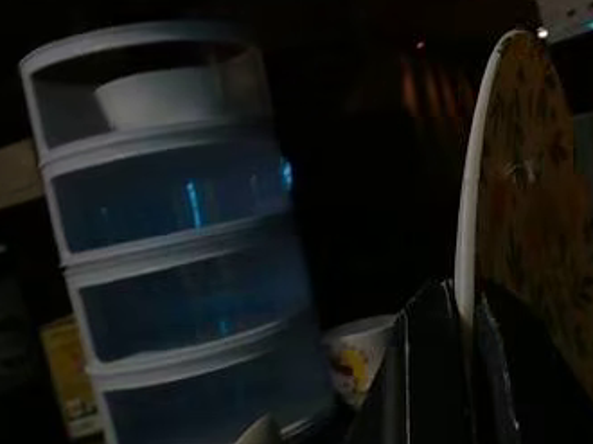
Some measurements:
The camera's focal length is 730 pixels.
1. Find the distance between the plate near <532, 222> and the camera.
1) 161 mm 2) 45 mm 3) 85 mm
1)
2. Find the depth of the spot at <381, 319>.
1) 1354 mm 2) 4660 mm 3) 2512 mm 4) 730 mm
4)
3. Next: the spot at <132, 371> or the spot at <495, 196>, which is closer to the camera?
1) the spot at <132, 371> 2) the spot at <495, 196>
2)
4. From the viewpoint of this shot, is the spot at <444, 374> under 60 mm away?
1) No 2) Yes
1)
